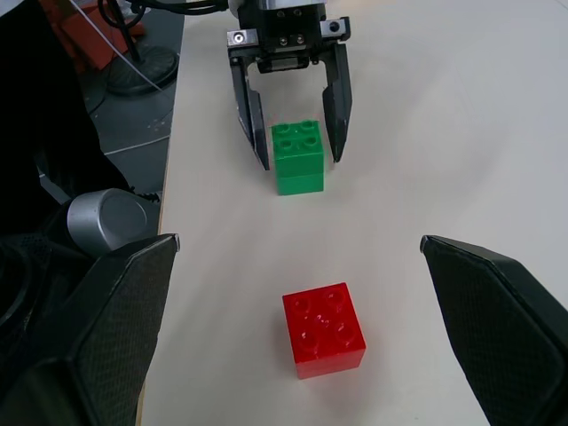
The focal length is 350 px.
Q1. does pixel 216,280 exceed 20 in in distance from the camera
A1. Nope

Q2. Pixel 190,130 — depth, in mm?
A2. About 305 mm

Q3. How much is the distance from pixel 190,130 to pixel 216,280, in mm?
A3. About 152 mm

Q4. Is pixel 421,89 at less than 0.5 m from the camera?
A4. Yep

